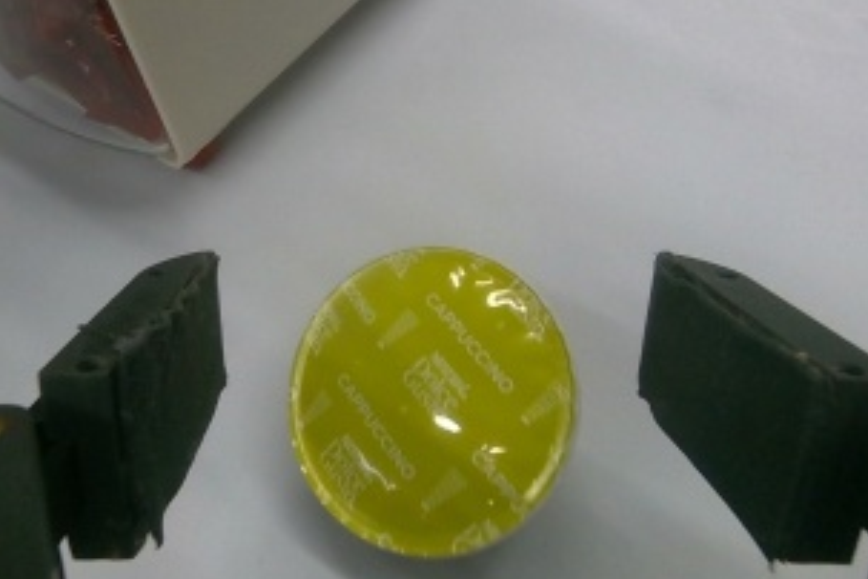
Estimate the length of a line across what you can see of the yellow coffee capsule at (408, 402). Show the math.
Physical size ≈ 5.2 cm
Opposite edges: (290, 402), (574, 402)
Apparent size = 574 − 290 = 284 px
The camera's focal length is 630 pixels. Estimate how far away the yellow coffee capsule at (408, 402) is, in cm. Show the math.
Depth = focal length × physical size / apparent size = 630 × 5.2 / 284 = 11.5 cm
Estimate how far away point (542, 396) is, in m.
0.11
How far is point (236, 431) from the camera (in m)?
0.14
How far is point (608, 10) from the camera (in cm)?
21.9
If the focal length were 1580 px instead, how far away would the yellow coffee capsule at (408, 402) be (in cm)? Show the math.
Depth = focal length × physical size / apparent size = 1580 × 5.2 / 284 = 28.9 cm
